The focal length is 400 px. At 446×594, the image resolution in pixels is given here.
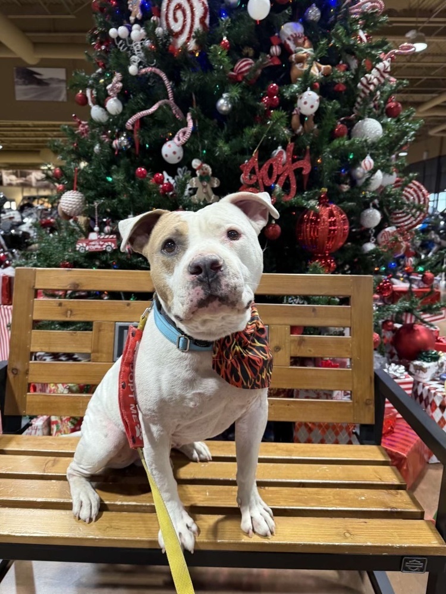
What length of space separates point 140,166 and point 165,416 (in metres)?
1.56

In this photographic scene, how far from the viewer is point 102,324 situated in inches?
59.1

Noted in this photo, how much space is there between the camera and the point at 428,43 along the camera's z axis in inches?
225

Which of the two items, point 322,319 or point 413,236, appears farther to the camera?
point 413,236

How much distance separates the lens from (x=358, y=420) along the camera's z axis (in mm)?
1460

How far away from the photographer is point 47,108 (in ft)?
20.7

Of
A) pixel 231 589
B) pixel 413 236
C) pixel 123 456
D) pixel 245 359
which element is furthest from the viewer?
pixel 413 236

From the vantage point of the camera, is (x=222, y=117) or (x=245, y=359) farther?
(x=222, y=117)

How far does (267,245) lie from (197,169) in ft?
1.77

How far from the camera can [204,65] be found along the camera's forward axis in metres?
2.02

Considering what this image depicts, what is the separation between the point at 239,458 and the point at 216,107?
1.67m

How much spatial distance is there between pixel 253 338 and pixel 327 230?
1.07 m

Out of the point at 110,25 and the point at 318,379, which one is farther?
the point at 110,25

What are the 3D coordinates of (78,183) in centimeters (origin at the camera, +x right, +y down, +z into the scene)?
(-80, -63, 221)

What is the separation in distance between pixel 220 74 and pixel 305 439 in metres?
1.78

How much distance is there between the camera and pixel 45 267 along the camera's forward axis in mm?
2256

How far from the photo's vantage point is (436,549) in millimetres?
928

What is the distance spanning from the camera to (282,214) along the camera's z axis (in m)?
2.01

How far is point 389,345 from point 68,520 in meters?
2.21

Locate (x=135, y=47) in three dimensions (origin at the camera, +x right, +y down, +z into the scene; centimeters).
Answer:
(-43, -122, 195)

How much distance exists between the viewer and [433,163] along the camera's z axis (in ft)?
38.8

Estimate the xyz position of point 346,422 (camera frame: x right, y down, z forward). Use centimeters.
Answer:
(45, 46, 147)

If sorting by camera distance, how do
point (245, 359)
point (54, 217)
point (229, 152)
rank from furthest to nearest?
point (54, 217) → point (229, 152) → point (245, 359)
